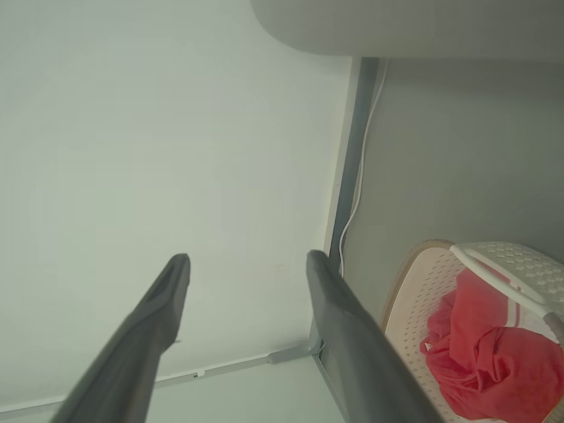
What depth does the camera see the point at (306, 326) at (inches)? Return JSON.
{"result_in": 42.1}
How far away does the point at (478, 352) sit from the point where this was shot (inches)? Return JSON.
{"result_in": 14.8}
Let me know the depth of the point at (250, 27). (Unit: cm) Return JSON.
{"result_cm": 58.7}
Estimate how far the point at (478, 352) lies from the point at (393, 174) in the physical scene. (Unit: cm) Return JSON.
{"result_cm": 41.5}
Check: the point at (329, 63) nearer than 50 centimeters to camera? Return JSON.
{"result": false}
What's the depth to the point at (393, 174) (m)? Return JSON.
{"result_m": 0.700}
